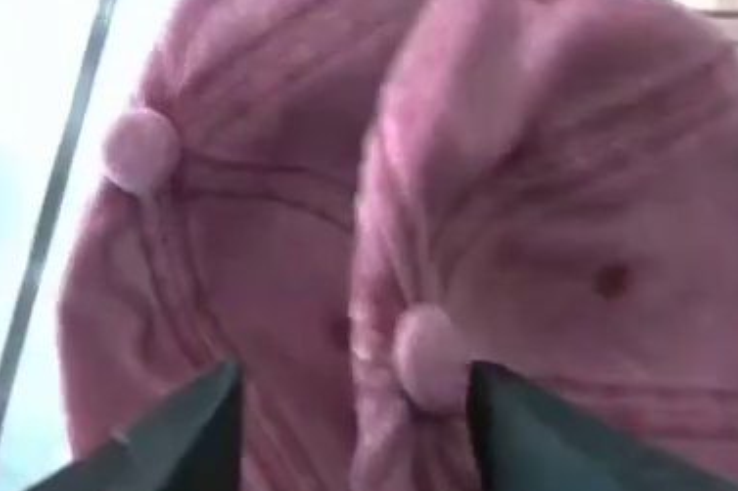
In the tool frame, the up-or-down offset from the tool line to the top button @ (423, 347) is 12 mm up.
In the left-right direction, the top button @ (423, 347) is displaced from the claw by 7 mm right.
